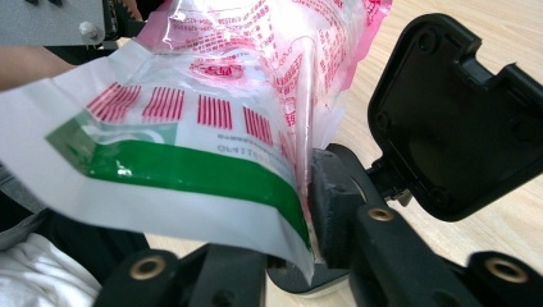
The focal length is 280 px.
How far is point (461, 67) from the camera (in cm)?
9.9
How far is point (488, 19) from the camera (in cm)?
30.8
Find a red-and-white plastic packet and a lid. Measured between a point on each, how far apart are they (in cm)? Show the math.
Red-and-white plastic packet: pixel (170, 133), depth: about 6.9 cm
Lid: pixel (455, 117), depth: about 10.9 cm
Offset across the image: about 9.8 cm
Depth offset = 10.9 - 6.9 = 4.0 cm
Total distance = sqrt(offset across the image^2 + depth offset^2) = sqrt(9.8^2 + 4.0^2) = 10.6 cm
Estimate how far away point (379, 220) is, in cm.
6.8
